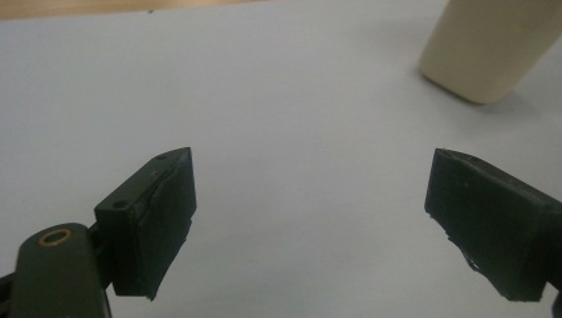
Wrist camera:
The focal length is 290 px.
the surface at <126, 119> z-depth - 21 centimeters
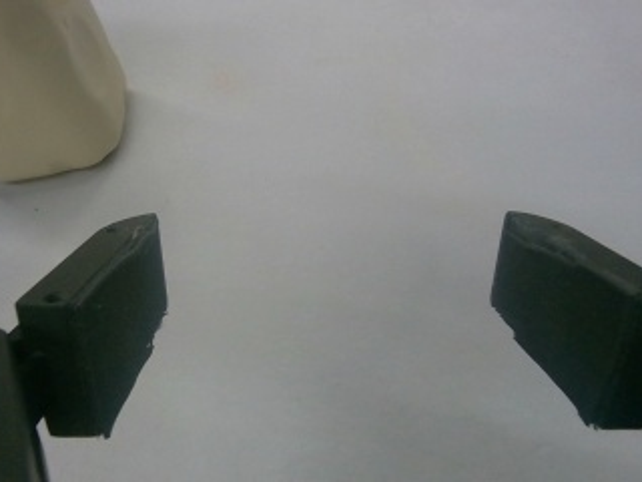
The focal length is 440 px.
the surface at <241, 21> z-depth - 30 centimeters
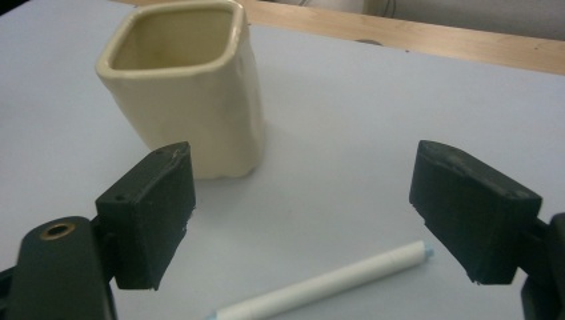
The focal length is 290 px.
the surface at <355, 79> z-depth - 30 centimeters
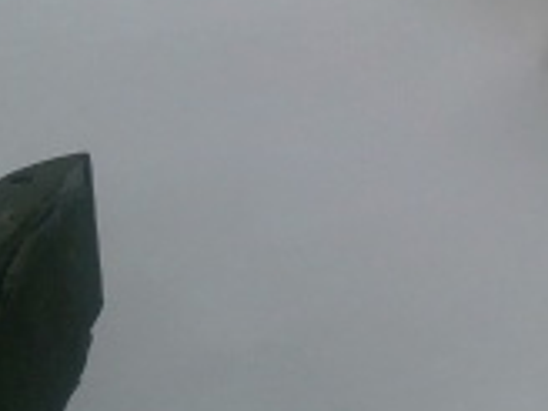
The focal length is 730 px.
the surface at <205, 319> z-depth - 21 centimeters
